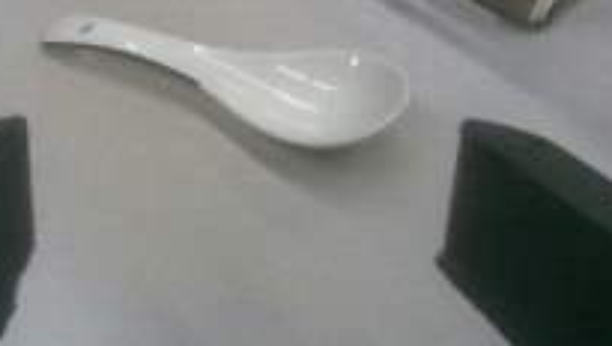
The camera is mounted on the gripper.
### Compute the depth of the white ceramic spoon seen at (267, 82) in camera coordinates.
9.0 inches

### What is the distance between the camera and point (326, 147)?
8.5 inches

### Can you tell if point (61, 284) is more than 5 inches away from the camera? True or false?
true

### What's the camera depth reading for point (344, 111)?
8.8 inches

